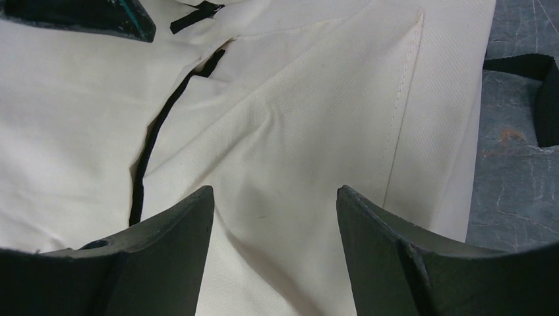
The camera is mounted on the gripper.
Input: From the camera, how far is point (373, 210), in centimeters?
Output: 10.6 cm
Input: Okay, point (335, 222) versus point (142, 241): which one's closer to the camera?
Output: Point (142, 241)
Input: whats closer to the camera point (383, 37) or point (534, 83)
Output: Point (383, 37)
Input: Okay, point (350, 203) versus point (289, 209): which one's closer to the camera?
Output: Point (350, 203)
